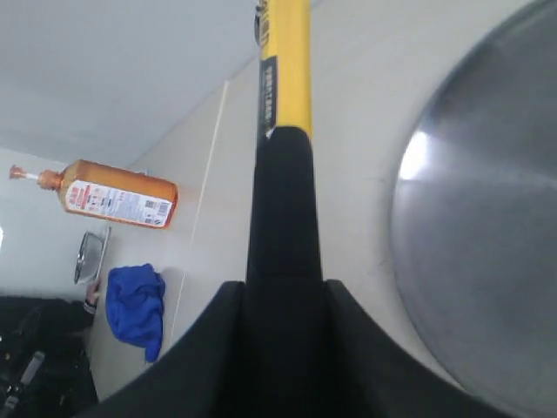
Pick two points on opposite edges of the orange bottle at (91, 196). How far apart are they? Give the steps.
Actual size ≈ 9.9 cm
Edges: (88, 215), (97, 163)
Size in pixels = √((97 − 88)² + (215 − 163)²) = 53 px
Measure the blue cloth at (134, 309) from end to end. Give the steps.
Actual size ≈ 14.3 cm
Edges: (133, 344), (137, 266)
Size in pixels = √((137 − 133)² + (344 − 266)²) = 78 px
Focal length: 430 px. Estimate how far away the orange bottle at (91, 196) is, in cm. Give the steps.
Distance from the camera = focal length × actual size ÷ size in pixels = 430 × 9.9 ÷ 53 = 80.3 cm
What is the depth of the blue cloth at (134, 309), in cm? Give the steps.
Distance from the camera = focal length × actual size ÷ size in pixels = 430 × 14.3 ÷ 78 = 78.8 cm
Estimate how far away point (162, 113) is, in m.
0.999
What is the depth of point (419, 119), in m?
0.276
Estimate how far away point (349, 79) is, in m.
0.399
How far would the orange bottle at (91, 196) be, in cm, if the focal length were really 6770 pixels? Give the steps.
Distance from the camera = focal length × actual size ÷ size in pixels = 6770 × 9.9 ÷ 53 = 1264.6 cm
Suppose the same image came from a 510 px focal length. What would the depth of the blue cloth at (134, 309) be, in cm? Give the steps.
Distance from the camera = focal length × actual size ÷ size in pixels = 510 × 14.3 ÷ 78 = 93.5 cm
